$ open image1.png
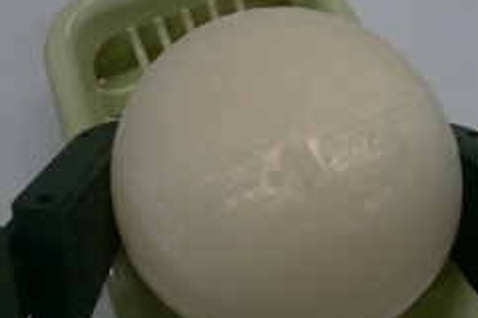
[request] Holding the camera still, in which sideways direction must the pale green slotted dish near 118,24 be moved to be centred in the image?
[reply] Right.
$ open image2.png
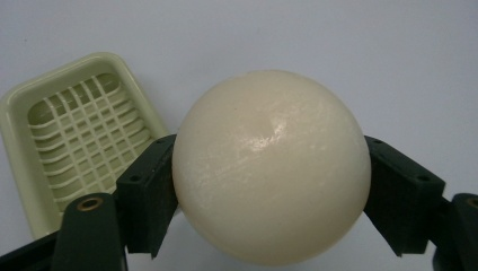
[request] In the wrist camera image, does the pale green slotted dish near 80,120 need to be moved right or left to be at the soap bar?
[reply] Right.
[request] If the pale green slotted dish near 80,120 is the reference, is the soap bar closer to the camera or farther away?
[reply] Closer.
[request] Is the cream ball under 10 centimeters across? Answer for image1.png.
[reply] Yes.
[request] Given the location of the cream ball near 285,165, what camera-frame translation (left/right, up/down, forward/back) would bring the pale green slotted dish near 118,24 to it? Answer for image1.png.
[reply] Right by 4.2 centimeters, then down by 3.6 centimeters, then back by 6.5 centimeters.
